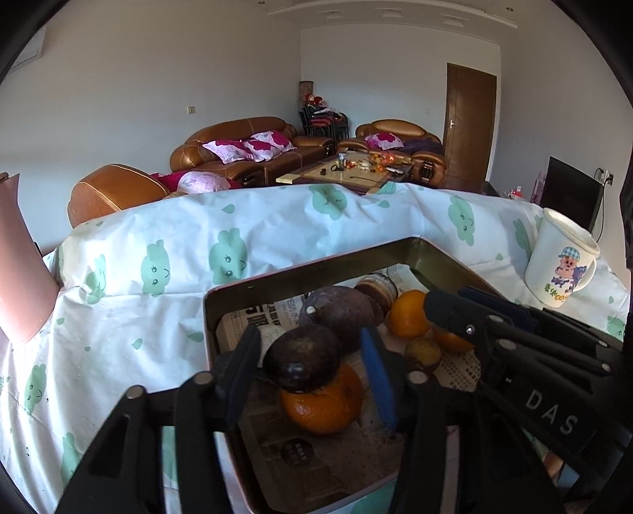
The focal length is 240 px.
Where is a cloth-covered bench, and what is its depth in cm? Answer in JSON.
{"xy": [158, 285], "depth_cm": 23.0}
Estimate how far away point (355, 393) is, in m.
0.113
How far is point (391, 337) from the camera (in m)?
0.173
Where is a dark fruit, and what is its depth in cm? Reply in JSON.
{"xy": [303, 358], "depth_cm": 9.7}
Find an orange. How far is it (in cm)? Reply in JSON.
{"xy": [321, 407], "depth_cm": 10.7}
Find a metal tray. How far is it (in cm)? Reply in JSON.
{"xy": [277, 277], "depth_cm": 17.8}
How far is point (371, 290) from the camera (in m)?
0.175
